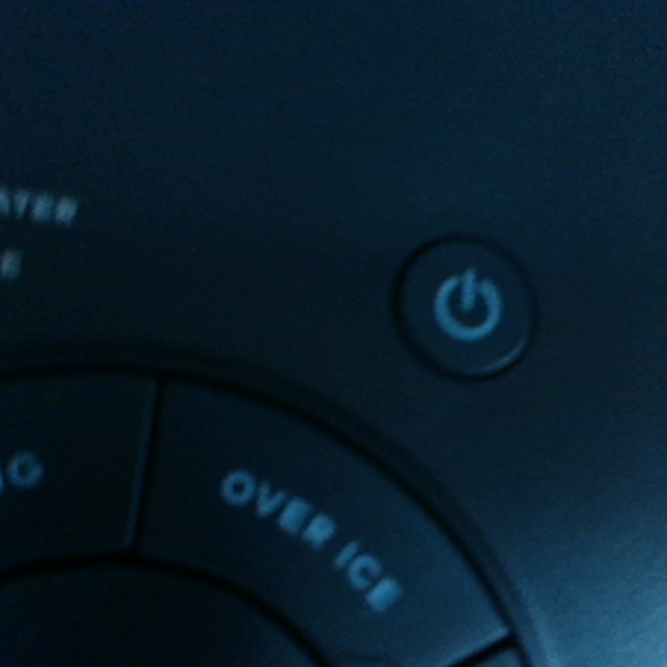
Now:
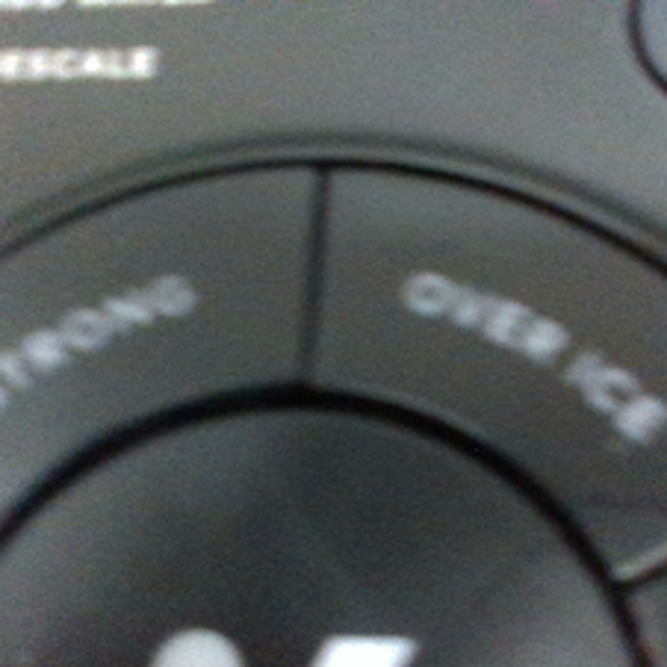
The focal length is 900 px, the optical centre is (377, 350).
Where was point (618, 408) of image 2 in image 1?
[368, 586]
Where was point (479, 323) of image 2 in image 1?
[274, 513]
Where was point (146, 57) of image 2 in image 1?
[10, 259]
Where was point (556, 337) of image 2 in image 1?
[329, 529]
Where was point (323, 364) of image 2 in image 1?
[151, 537]
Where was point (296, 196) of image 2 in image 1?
[138, 399]
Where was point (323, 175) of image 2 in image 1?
[160, 385]
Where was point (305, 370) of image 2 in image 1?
[136, 541]
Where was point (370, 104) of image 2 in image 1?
[204, 330]
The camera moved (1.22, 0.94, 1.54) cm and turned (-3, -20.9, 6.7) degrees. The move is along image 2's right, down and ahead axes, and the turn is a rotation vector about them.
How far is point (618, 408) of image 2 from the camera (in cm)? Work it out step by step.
Match in image 1: (368, 586)
Lens distortion: small
Without the rotation = (368, 586) rotated by (3, 20.9, -6.7) degrees = (735, 530)
Parallax in y = 530 - 408 = 122 px
Pixels from centre = 530 - 350 = 180 px
Depth = (focal length * move down - pixels from centre * move ahead) / parallax = (900 * 0.94 - 180 * 1.54) / 122 = (846 - 277.2) / 122 = 568.8 / 122 = 4.7 cm
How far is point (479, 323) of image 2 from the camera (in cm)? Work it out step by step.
Match in image 1: (274, 513)
Lens distortion: small
Without the rotation = (274, 513) rotated by (3, 20.9, -6.7) degrees = (624, 460)
Parallax in x = 624 - 479 = 145 px
Pixels from centre = 624 - 377 = 247 px
Depth = (focal length * move right - pixels from centre * move ahead) / parallax = (900 * 1.22 - 247 * 1.54) / 145 = (1098 - 380.38) / 145 = 717.62 / 145 = 4.9 cm
